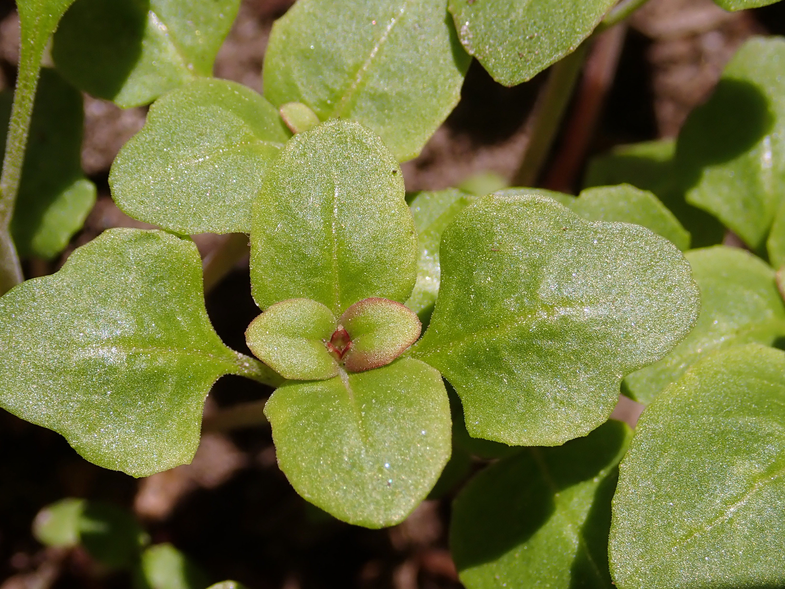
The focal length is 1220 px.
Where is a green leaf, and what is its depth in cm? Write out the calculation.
Pixel: (550, 315)
Endpoints: (432, 364), (683, 260)
Size in the image = sqrt((683 - 432)^2 + (364 - 260)^2) = 272 px
Physical size: about 1.2 cm
Distance from the camera = focal length * physical size / size in the image = 1220 * 1.2 / 272 = 5.4 cm
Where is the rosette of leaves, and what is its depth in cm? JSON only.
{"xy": [346, 328], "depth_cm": 5.6}
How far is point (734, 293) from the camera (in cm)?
6.3
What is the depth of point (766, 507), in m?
0.054
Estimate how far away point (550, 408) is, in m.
0.053
